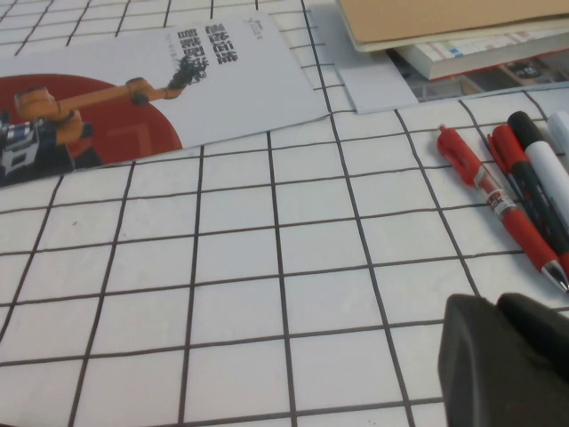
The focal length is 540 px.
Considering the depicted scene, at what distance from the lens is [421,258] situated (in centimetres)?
29.4

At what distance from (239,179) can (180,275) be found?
8.9cm

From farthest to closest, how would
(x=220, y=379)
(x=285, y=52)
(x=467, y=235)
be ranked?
(x=285, y=52), (x=467, y=235), (x=220, y=379)

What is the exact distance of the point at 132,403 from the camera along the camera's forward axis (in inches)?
9.49

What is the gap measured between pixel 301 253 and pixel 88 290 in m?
0.12

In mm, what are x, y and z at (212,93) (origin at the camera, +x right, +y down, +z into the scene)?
(-54, -104, 441)

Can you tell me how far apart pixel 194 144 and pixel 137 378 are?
19.0 cm

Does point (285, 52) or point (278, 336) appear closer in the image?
point (278, 336)

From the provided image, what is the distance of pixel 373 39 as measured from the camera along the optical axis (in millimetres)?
438

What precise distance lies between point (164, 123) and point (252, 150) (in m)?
0.08

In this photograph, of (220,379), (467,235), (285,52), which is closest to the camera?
(220,379)

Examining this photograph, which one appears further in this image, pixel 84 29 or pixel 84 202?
pixel 84 29

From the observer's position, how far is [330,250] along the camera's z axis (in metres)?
0.30

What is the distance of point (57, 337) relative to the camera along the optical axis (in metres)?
0.27

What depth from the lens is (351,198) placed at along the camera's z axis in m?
0.34

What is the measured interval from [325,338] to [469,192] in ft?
0.46

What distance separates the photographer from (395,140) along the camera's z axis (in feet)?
1.24

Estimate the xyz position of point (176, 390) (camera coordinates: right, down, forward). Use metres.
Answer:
(-0.046, 0.077, 0.244)

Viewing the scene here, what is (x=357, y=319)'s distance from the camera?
10.50 inches

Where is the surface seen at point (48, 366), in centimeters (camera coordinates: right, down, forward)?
(-11.0, 6.9, 25.9)

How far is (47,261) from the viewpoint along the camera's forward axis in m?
0.31

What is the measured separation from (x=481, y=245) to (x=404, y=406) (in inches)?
4.34

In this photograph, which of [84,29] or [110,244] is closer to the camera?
[110,244]
